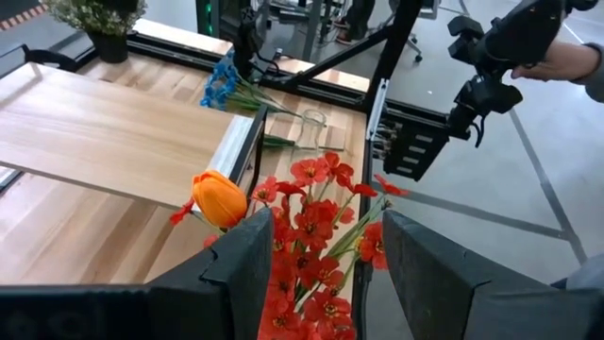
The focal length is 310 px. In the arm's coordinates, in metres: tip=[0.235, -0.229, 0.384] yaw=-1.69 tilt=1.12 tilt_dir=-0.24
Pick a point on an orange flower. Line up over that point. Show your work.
Orange flower: at (219, 197)
Going straight down, the gripper lands: below the picture
Gap right in the picture ≈ -0.051 m
Gap up in the picture ≈ 0.073 m
Picture right, in the arm's axes = (cos(yaw), sin(yaw)) = (cos(-1.69), sin(-1.69)) = (-0.119, -0.993)
Picture up, in the arm's axes = (-sin(yaw), cos(yaw)) = (0.993, -0.119)
Move = gap right · picture right + gap up · picture up = -0.051 · (-0.119, -0.993) + 0.073 · (0.993, -0.119) = (0.079, 0.042) m
Target = tip + move = (0.235, -0.229) + (0.079, 0.042) = (0.314, -0.187) m
Length of the move = √(0.079² + 0.042²) = 0.089 m
Lined up before moving (within 0.02 m)? 0.089 ≥ 0.02, so no
